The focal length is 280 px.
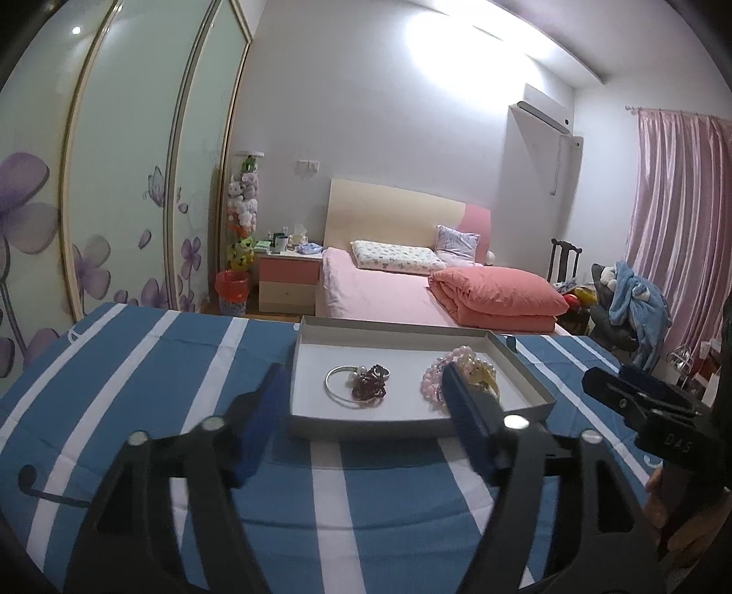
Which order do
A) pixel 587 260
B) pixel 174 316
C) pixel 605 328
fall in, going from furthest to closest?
pixel 587 260 > pixel 605 328 > pixel 174 316

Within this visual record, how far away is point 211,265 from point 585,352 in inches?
91.41

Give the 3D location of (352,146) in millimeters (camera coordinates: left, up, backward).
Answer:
(100, 1223, -2040)

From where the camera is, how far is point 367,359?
398 mm

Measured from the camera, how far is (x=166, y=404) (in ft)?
0.773

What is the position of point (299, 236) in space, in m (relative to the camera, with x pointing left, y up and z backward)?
(0.513, 0.476, -2.115)

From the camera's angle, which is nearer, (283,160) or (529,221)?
(283,160)

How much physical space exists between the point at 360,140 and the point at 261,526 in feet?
7.801

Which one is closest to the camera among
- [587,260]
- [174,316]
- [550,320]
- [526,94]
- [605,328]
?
[174,316]

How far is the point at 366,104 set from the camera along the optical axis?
6.285 feet

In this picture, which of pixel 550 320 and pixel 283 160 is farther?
pixel 283 160

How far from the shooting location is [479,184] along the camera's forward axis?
2330 mm

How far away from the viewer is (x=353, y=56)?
67.50 inches

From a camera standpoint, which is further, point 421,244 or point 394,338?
point 421,244

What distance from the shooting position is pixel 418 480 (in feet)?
0.708

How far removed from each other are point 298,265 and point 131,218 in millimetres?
1228

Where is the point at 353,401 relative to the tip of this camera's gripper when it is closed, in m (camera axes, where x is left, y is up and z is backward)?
(0.013, -0.083, -0.175)

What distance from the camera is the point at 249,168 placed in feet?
5.873

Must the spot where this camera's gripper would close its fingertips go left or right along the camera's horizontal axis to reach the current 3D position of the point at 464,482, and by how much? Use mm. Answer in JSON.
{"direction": "right", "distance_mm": 95}

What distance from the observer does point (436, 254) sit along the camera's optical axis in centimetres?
224.6

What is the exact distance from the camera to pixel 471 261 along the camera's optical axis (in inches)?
90.61

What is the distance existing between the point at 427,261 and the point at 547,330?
98.6 cm

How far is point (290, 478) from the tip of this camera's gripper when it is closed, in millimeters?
154

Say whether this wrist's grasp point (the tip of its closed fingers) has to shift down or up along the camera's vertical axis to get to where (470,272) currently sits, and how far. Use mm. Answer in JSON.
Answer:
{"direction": "up", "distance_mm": 172}

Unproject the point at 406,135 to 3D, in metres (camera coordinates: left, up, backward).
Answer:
(-0.346, 1.366, -2.069)

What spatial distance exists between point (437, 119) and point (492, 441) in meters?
2.617

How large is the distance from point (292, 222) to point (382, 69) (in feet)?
5.128
